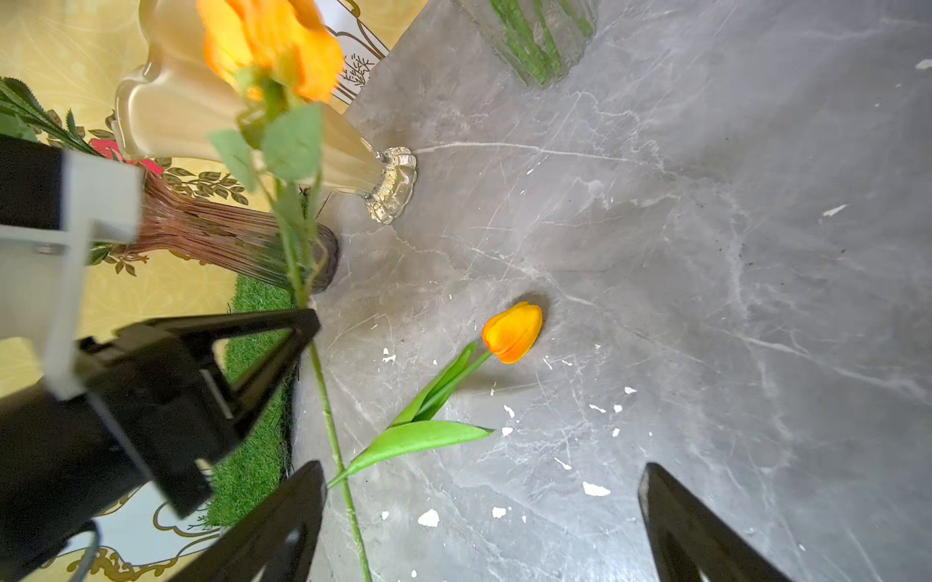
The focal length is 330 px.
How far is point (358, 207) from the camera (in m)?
0.47
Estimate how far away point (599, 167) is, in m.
0.24
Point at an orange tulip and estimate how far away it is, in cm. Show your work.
Position in the image: (509, 332)
Edge pixels: (492, 352), (538, 306)
Apparent size = √((538 - 492)² + (352 - 306)²) = 65 px
Physical size ≈ 4.6 cm
Depth = focal length · physical size / apparent size = 330 · 4.6 / 65 = 23.4 cm
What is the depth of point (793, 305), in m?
0.16
